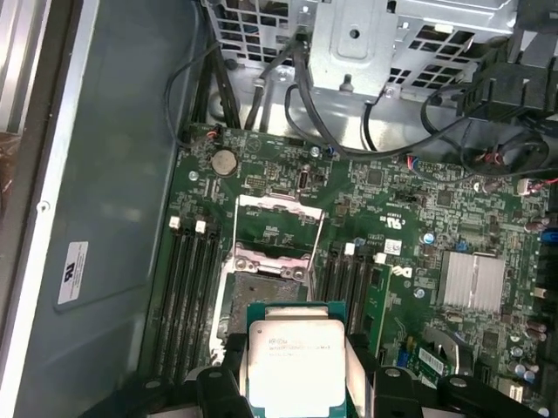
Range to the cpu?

~0.153 meters

